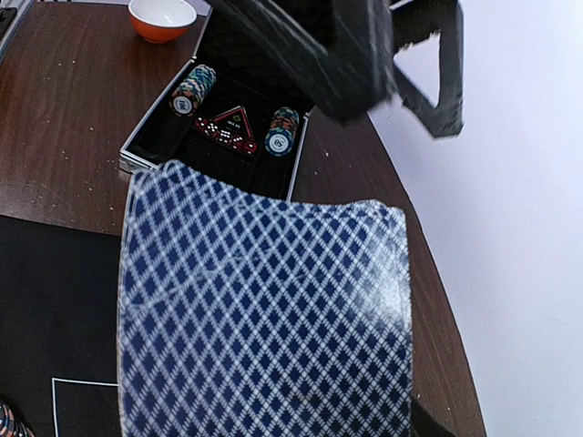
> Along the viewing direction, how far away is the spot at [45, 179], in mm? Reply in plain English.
The spot at [45, 179] is at a depth of 260mm.
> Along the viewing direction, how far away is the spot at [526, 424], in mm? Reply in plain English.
The spot at [526, 424] is at a depth of 360mm.
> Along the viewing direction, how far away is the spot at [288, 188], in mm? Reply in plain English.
The spot at [288, 188] is at a depth of 387mm.
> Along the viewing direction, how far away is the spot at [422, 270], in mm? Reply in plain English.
The spot at [422, 270] is at a depth of 503mm.
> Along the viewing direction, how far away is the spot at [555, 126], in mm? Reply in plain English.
The spot at [555, 126] is at a depth of 350mm.
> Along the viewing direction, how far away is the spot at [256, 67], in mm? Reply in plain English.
The spot at [256, 67] is at a depth of 422mm.
